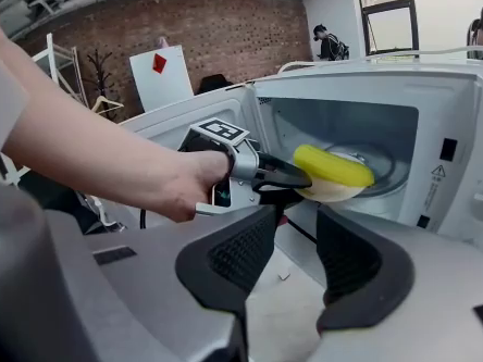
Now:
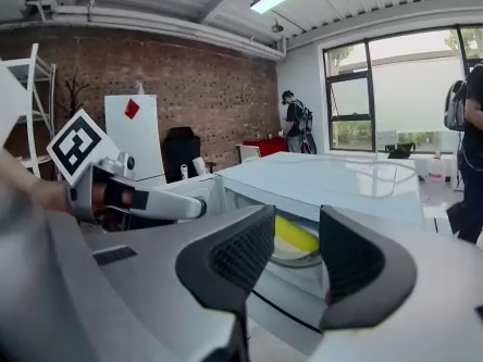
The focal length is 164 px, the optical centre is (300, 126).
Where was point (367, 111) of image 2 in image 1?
[410, 44]
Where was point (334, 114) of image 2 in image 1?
[373, 49]
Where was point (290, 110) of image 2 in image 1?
[324, 45]
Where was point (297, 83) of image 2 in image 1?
[329, 16]
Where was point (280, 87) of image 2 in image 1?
[310, 23]
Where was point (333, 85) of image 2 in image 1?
[370, 16]
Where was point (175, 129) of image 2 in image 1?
[207, 79]
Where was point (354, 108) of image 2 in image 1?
[395, 41]
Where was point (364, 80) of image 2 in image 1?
[406, 10]
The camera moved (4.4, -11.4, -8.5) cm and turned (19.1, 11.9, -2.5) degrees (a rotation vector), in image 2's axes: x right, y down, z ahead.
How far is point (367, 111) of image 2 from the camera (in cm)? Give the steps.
Same point in image 1: (410, 44)
Lens distortion: too large to triangulate
Depth ≈ 295.9 cm
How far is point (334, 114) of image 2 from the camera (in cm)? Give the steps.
Same point in image 1: (373, 49)
Lens distortion: too large to triangulate
Depth ≈ 335.4 cm
